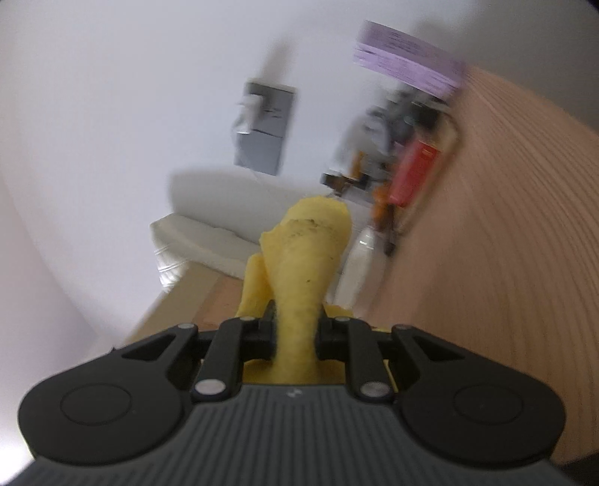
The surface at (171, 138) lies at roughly 54.8 cm from the camera.
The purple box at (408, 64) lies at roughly 23.4 cm from the camera.
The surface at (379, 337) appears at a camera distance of 8.6 cm.
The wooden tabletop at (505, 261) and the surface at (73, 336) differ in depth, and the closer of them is the wooden tabletop at (505, 261).
